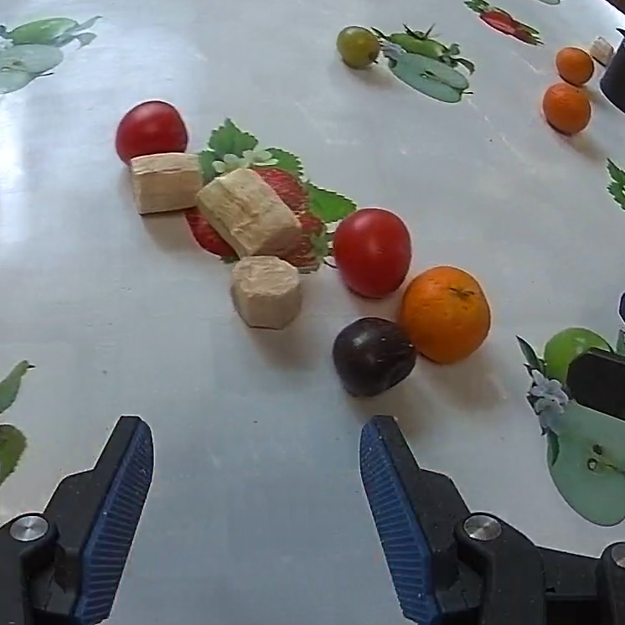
Question: If a point cloud filter discards everything nearer than a cutoff distance, which of the green fruit at pixel [357, 45] or the dark plum could survive while the other is cut?
Answer: the green fruit

Question: Taking the top-left corner as the origin, which would have the minimum y pixel coordinate, the dark plum or the green fruit at pixel [357, 45]?
Answer: the green fruit

Question: If the camera may only move in a straight line, which of the green fruit at pixel [357, 45] or the dark plum is the shorter trip to bump?
Answer: the dark plum

